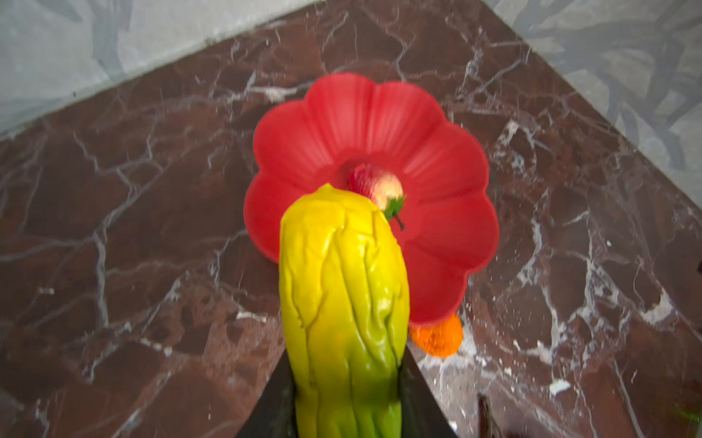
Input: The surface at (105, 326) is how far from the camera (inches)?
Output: 8.3 inches.
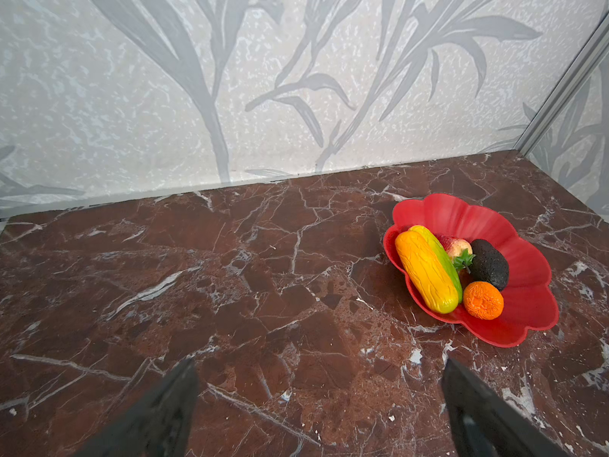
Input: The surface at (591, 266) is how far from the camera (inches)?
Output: 17.3 inches.
